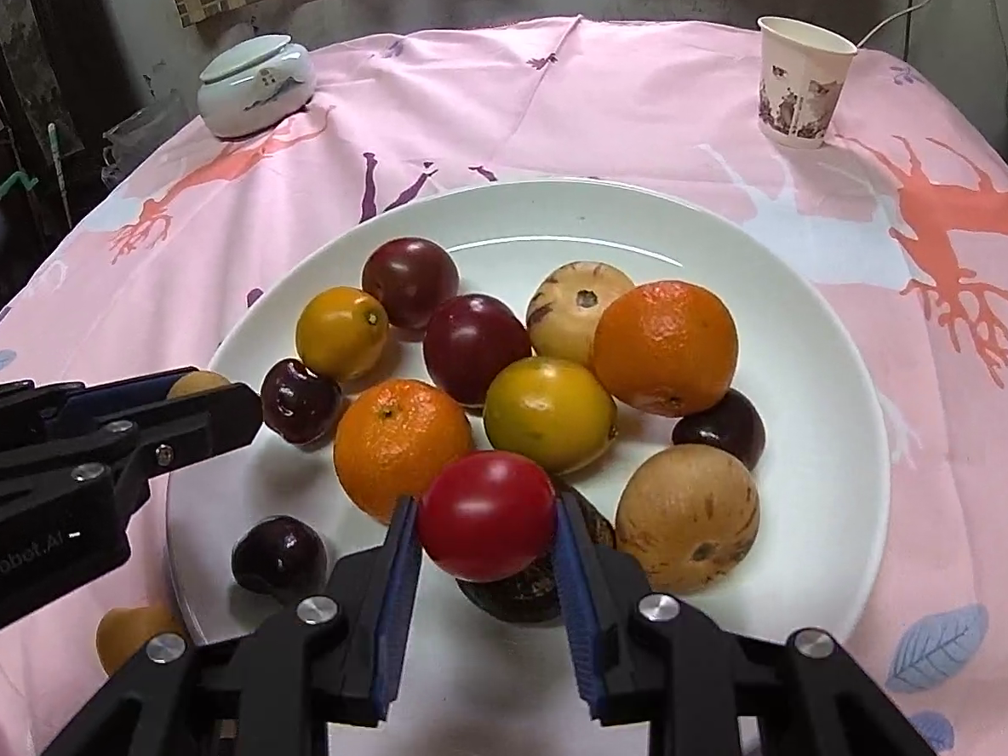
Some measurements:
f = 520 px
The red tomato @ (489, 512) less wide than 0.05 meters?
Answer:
Yes.
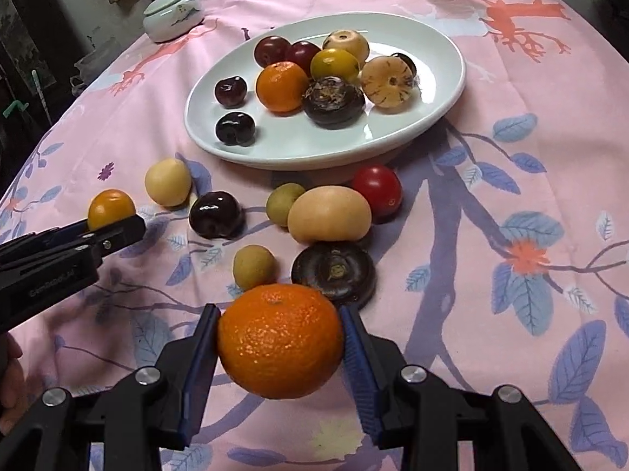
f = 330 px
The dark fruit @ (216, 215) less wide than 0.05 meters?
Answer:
Yes.
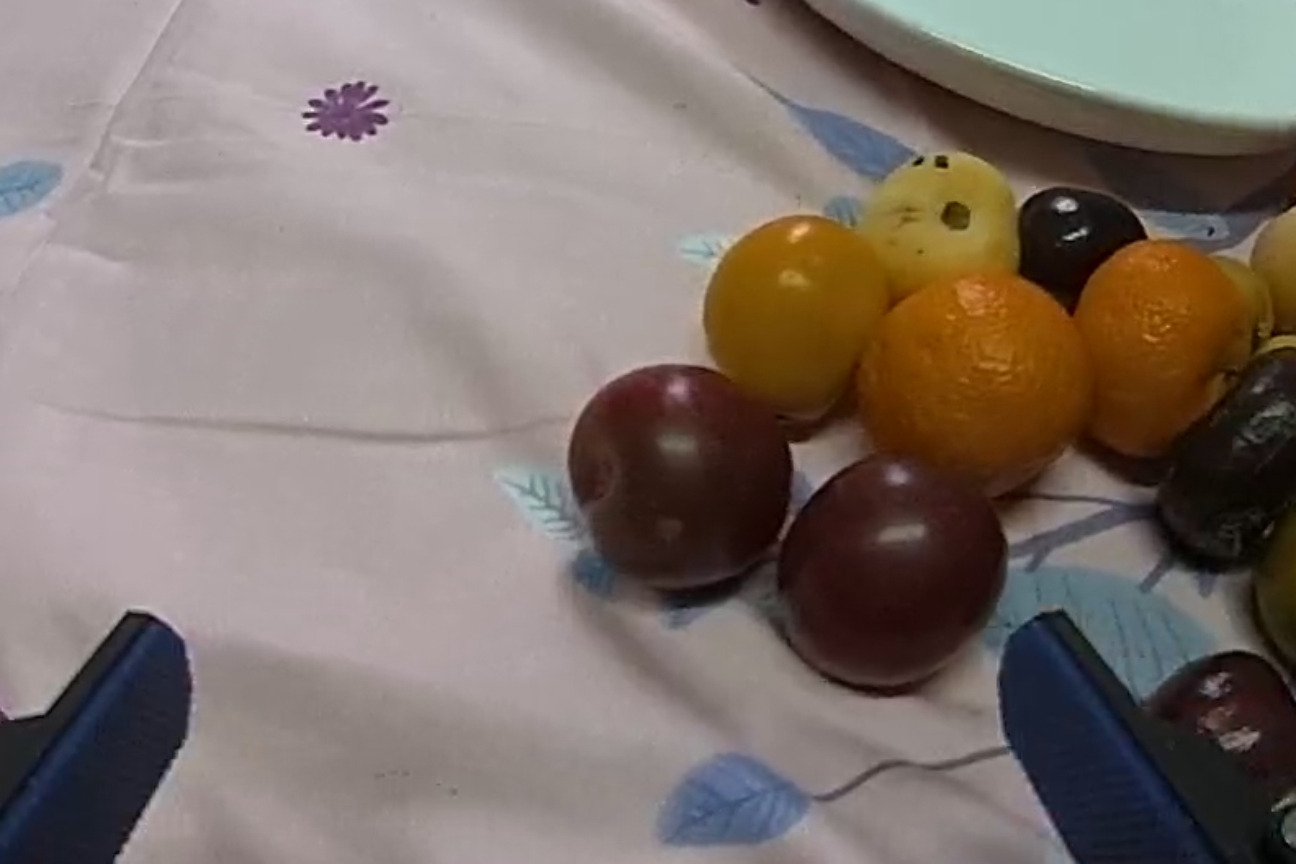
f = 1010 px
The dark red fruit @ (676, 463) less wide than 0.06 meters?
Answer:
Yes.
